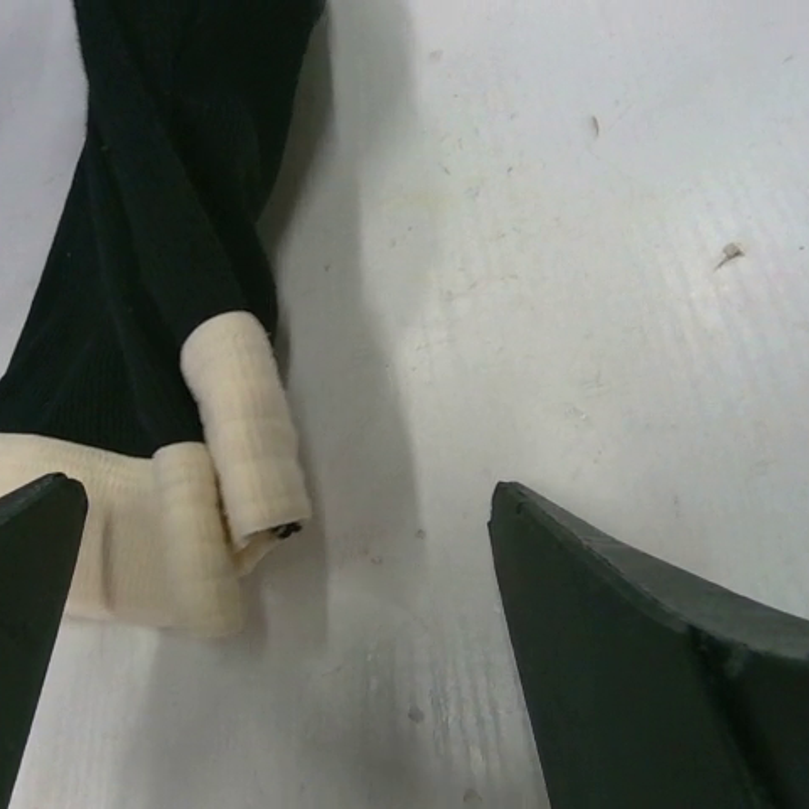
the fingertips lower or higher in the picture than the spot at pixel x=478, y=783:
higher
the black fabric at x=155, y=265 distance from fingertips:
5.5 centimetres
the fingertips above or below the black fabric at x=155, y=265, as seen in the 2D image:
below
